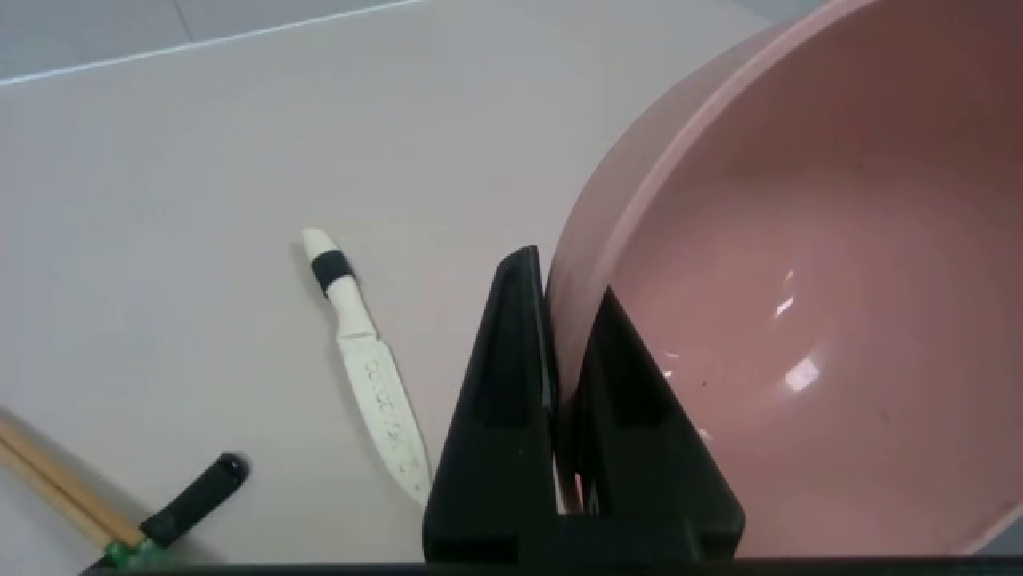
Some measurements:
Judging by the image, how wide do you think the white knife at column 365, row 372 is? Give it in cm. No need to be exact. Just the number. 3
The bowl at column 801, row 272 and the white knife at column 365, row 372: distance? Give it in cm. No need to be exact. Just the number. 22
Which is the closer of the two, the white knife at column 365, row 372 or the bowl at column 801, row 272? bowl
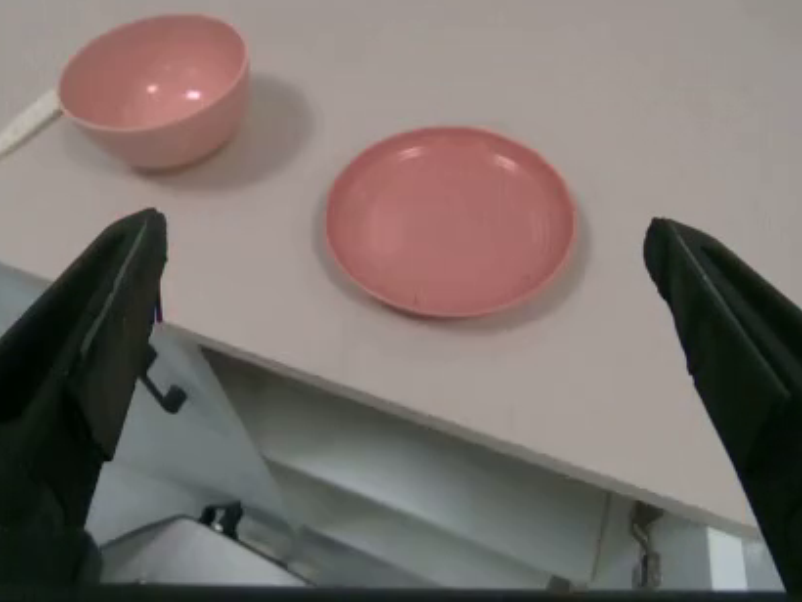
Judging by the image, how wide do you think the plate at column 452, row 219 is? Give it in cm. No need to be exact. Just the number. 17
